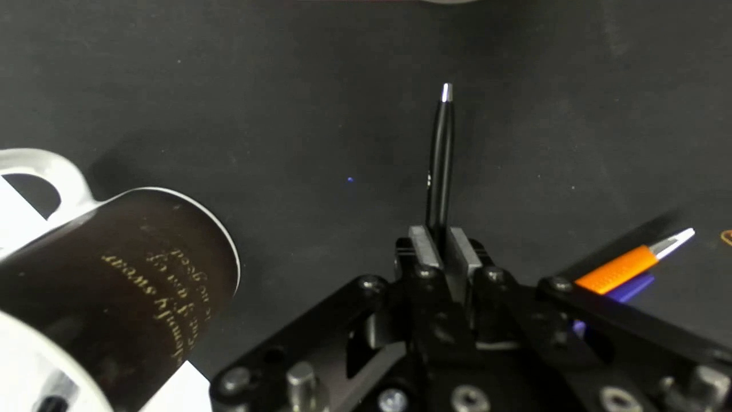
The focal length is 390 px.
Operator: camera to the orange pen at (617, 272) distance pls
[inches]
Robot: Approximately 6.8 inches
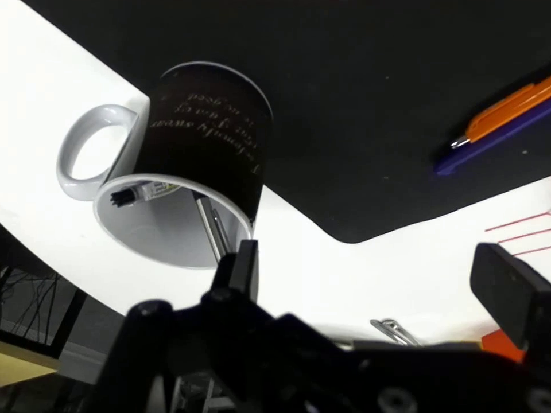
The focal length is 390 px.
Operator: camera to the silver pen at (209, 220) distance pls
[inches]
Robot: Approximately 9.0 inches
